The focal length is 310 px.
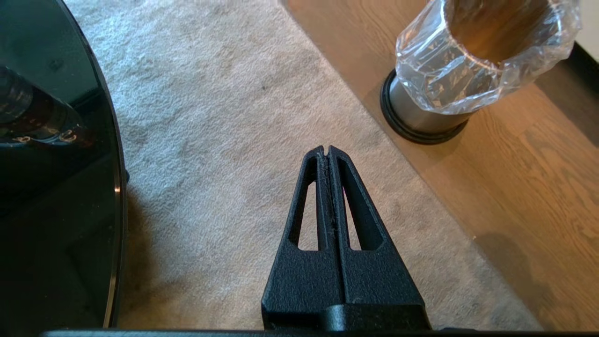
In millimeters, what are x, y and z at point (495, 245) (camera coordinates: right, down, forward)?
(461, 166, 712)

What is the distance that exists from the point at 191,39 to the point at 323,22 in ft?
1.195

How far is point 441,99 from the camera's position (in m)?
0.488

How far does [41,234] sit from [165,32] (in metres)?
0.720

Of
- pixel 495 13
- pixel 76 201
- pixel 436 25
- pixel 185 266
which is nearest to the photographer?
pixel 76 201

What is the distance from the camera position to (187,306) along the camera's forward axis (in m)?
0.660

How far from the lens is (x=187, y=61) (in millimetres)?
803

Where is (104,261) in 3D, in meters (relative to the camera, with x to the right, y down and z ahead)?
(-0.169, 0.076, 0.263)

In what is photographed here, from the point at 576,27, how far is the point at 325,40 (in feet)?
1.734

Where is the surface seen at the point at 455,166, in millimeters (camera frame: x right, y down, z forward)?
(388, -18, 754)

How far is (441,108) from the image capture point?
1.576 ft

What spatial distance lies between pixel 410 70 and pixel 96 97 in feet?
1.509

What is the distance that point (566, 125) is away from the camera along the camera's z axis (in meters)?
0.784

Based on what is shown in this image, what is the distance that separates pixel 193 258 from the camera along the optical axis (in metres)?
0.684

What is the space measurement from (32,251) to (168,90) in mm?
598

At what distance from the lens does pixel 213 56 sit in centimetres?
80.9

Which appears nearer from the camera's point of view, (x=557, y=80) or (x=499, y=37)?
(x=499, y=37)

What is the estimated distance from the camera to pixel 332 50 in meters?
0.827

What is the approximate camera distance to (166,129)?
75.5cm

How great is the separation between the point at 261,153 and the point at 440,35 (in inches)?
17.62

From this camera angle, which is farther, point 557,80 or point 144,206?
point 557,80

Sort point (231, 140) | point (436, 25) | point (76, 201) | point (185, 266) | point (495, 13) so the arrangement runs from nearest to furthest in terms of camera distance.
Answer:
point (76, 201) < point (436, 25) < point (495, 13) < point (185, 266) < point (231, 140)

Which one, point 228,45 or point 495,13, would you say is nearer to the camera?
point 495,13
